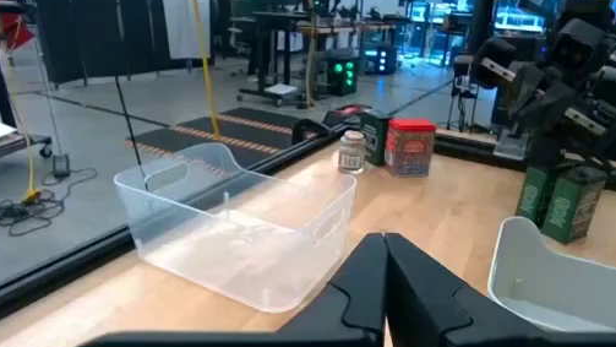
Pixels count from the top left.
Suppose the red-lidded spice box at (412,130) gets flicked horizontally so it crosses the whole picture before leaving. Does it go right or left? left
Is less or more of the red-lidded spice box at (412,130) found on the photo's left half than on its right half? less
